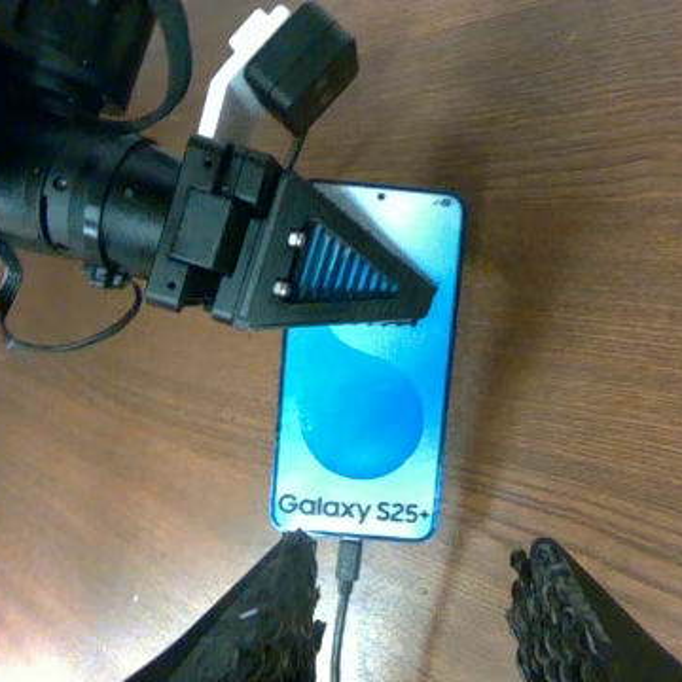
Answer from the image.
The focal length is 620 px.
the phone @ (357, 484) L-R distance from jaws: Left 1.2 in
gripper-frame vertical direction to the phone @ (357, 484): Down
